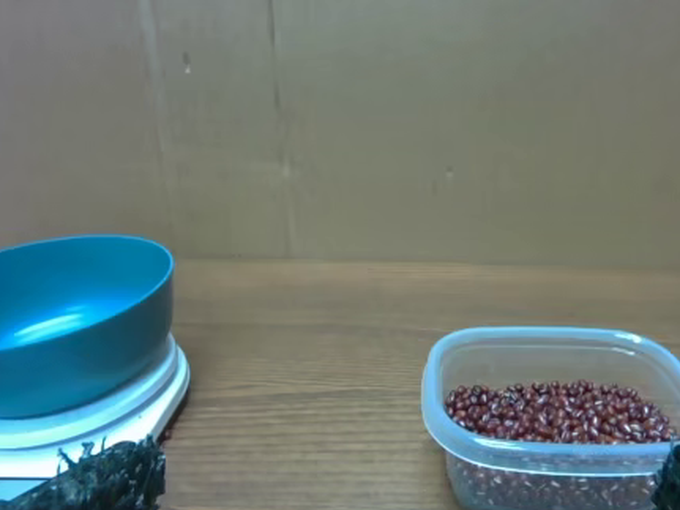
To line up with the blue bowl at (44,316), should the gripper sidestep left or right?
Left.
In the direction the gripper is pointing, would moving 0.1 m take the fingertips beyond the blue bowl at (44,316)? True or false?
False.
